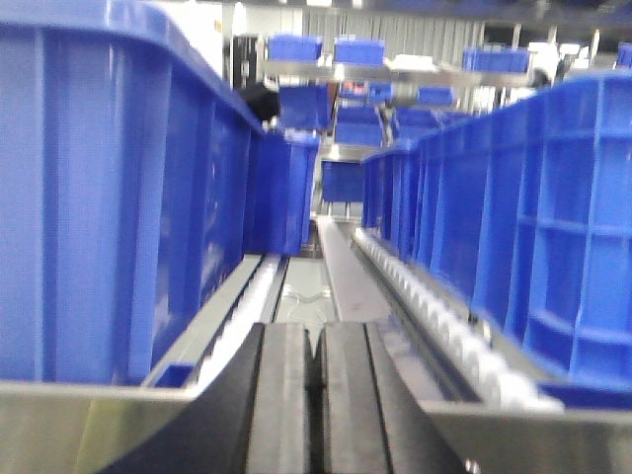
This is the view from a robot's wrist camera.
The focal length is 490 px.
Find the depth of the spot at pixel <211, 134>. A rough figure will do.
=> 34 centimeters
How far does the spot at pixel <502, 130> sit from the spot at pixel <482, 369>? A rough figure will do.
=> 17 centimeters
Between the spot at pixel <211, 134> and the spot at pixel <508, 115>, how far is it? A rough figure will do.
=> 21 centimeters
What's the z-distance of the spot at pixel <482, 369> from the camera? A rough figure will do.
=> 31 centimeters
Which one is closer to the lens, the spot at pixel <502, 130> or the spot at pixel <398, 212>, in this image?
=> the spot at pixel <502, 130>
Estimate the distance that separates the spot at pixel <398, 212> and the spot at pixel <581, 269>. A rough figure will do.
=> 43 centimeters
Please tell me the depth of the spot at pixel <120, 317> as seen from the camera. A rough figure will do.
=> 22 centimeters
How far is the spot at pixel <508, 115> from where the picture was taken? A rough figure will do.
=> 34 centimeters
